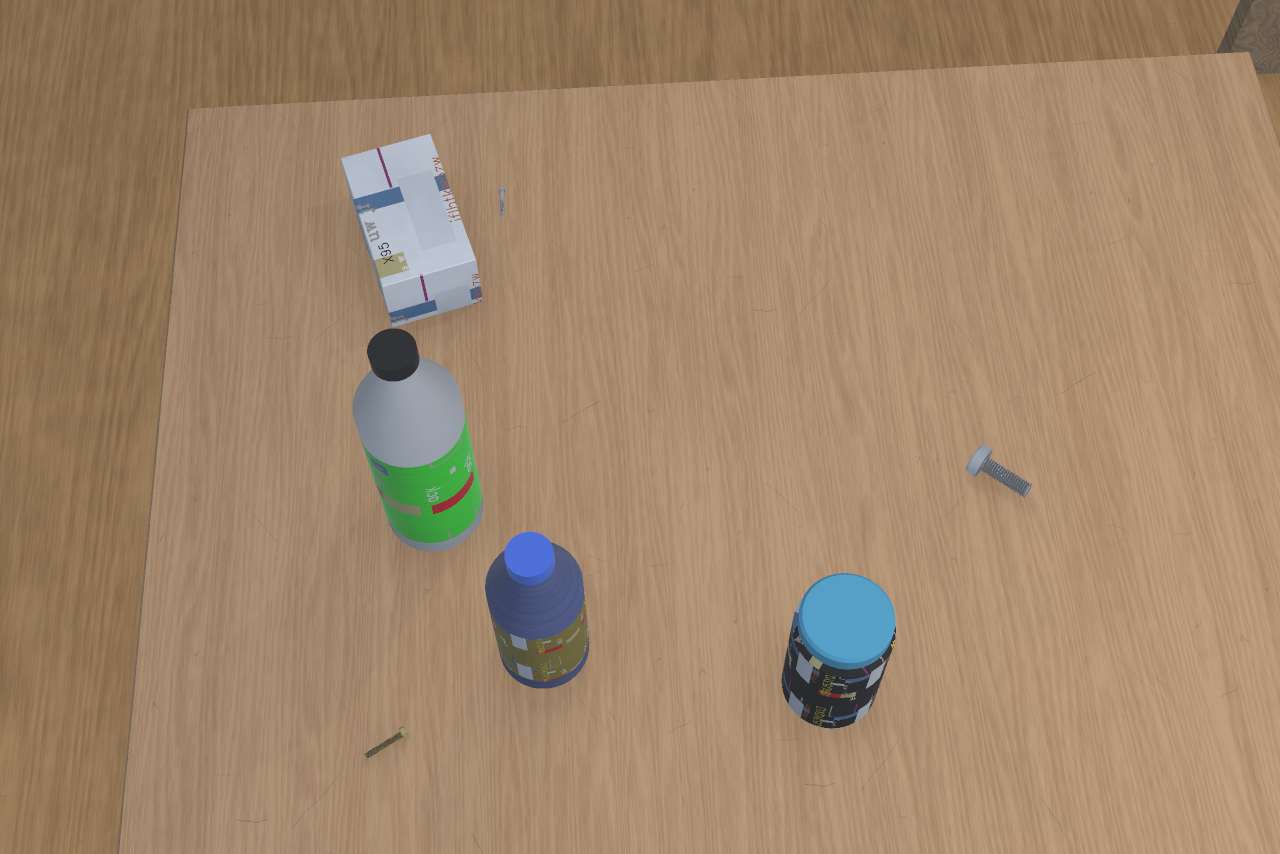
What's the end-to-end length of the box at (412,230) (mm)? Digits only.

137

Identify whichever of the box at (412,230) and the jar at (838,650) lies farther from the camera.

box

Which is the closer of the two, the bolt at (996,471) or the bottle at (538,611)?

bottle

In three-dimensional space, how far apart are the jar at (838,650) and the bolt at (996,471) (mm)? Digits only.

248

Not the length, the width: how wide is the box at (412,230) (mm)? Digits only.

73

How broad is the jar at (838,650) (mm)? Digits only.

61

